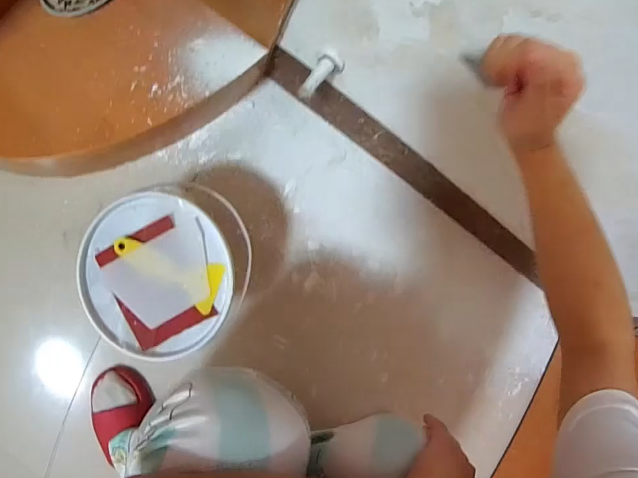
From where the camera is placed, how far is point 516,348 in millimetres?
738

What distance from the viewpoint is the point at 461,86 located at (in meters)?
0.39

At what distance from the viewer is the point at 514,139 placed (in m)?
0.26

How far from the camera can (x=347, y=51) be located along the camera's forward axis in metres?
0.45

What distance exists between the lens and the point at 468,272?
2.361 feet

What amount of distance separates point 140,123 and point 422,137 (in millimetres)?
372

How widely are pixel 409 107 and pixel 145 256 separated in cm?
35.7

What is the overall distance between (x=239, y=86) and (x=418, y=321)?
483 mm

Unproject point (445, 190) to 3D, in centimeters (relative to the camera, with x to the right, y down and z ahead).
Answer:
(20.0, -7.7, 62.4)

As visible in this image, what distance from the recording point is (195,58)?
482 mm

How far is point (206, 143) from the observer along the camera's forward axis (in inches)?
23.25

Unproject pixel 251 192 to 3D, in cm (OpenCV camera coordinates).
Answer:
(-10.2, -6.7, 60.5)

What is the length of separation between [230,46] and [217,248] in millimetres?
269

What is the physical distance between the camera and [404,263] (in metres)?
0.68

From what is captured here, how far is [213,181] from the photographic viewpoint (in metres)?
0.59

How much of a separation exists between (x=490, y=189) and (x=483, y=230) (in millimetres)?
140

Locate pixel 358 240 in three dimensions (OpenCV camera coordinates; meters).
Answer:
(0.063, 0.003, 0.652)
